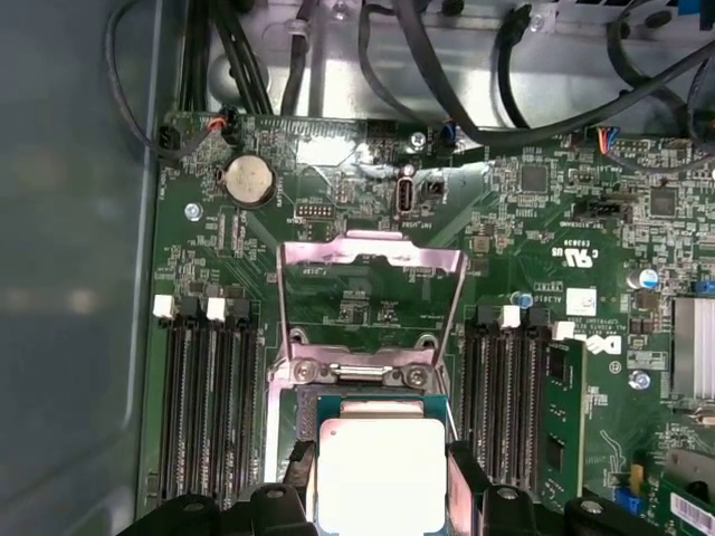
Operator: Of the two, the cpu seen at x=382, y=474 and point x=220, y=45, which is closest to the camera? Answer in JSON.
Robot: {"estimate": "cpu seen at x=382, y=474"}
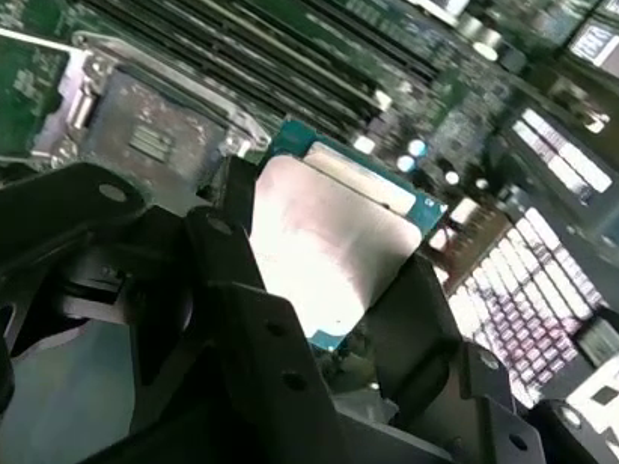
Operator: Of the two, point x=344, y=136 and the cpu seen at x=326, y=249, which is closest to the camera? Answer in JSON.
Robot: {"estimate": "cpu seen at x=326, y=249"}
